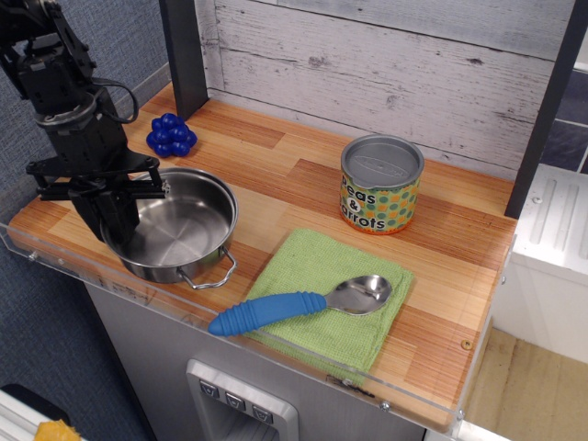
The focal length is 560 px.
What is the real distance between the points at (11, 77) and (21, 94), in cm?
1.4
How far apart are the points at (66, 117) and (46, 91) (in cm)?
1.9
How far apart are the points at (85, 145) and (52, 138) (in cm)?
2.3
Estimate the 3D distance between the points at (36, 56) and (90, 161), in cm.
7.3
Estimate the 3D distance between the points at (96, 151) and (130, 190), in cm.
3.7
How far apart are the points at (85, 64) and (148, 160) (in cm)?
7.3
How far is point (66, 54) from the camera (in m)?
0.355
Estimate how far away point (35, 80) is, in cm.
34.3
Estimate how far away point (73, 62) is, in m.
0.345
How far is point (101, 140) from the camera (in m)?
0.384
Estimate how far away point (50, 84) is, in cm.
34.6
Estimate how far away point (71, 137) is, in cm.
36.8
